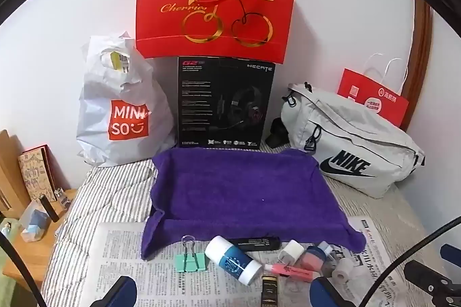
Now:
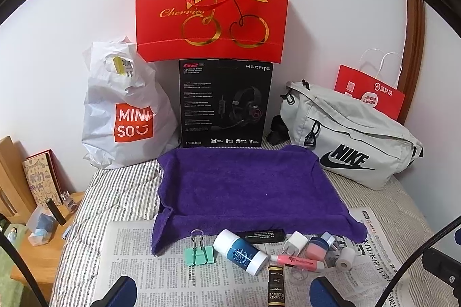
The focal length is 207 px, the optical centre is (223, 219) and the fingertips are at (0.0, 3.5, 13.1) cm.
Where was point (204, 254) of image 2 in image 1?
[195, 261]
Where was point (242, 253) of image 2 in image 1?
[235, 262]
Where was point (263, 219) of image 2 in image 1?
[258, 226]
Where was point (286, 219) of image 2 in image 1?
[282, 226]
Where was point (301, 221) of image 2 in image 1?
[298, 229]
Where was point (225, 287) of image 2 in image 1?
[216, 296]
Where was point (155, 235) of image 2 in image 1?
[146, 239]
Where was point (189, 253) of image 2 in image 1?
[180, 260]
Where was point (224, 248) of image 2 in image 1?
[217, 255]
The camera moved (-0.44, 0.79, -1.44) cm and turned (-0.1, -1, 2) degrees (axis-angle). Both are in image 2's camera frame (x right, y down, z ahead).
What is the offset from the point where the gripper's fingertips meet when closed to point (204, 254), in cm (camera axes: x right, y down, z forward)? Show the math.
Same point in image 1: (195, 261)
Lens distortion: small
Corrected for the turn = (195, 261) rotated by (0.1, 1, -2) degrees = (200, 261)
Disparity in y = 261 - 254 = 7 px, too small to triangulate
Depth ≈ 29.5 cm
Right of the camera = (x - centre x) × depth / focal length = (204 - 223) × 29.5 / 207 = -2.7 cm
Down from the camera = (y - centre y) × depth / focal length = (254 - 219) × 29.5 / 207 = 5.0 cm
From the fingertips = (right, down, depth) - fingertips = (-2.7, 5.0, 29.5) - (0.0, 3.5, 13.1) = (-2.7, 1.5, 16.4) cm
Is that point where the fingertips would close? no
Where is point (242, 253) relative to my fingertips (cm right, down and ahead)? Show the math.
Same point in image 1: (235, 262)
Lens distortion: small
Corrected for the turn = (235, 262) rotated by (0.1, 1, -2) degrees = (240, 261)
Disparity in y = 261 - 253 = 8 px, too small to triangulate
Depth ≈ 27.8 cm
Right of the camera = (x - centre x) × depth / focal length = (242 - 223) × 27.8 / 207 = 2.6 cm
Down from the camera = (y - centre y) × depth / focal length = (253 - 219) × 27.8 / 207 = 4.6 cm
From the fingertips = (right, down, depth) - fingertips = (2.6, 4.6, 27.8) - (0.0, 3.5, 13.1) = (2.6, 1.1, 14.7) cm
Is that point where the fingertips would close? no
